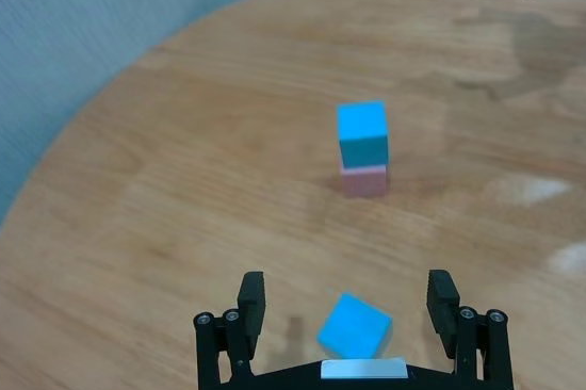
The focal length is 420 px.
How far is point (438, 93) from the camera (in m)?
0.347
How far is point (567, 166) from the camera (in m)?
0.287
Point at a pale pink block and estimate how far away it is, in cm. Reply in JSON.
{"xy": [361, 182], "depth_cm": 28.5}
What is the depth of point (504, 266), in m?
0.254
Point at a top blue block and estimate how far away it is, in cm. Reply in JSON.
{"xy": [359, 120], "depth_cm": 26.3}
